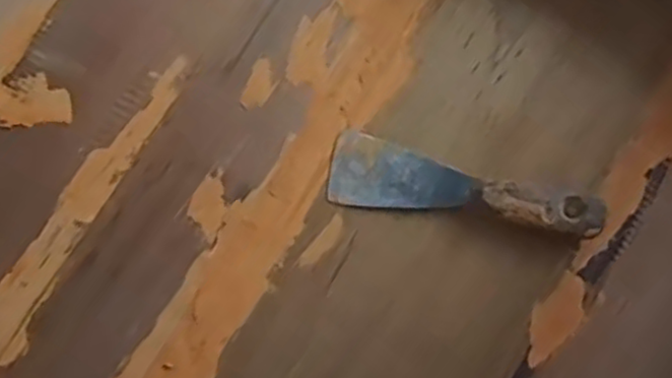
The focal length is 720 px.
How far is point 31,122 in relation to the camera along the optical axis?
462mm

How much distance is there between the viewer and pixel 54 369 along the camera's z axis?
431mm

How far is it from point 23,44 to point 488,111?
0.306m

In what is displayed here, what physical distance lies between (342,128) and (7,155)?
21.5 centimetres

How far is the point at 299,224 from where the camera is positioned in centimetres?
44.9

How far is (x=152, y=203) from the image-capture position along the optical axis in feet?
1.502

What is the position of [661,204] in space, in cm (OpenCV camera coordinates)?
(20.5, 1.0, 45.4)

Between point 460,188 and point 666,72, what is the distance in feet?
0.509

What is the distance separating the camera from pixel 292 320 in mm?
441

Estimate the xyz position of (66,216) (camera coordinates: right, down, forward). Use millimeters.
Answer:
(-169, 18, 451)

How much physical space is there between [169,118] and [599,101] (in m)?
0.276

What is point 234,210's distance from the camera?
1.475 feet

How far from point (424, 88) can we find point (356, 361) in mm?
175

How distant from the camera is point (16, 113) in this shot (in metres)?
0.464

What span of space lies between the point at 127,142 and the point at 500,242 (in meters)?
0.243

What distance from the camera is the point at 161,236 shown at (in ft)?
1.505

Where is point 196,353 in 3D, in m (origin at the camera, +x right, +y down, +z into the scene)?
(-0.085, 0.099, 0.435)

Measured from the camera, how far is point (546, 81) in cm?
45.8
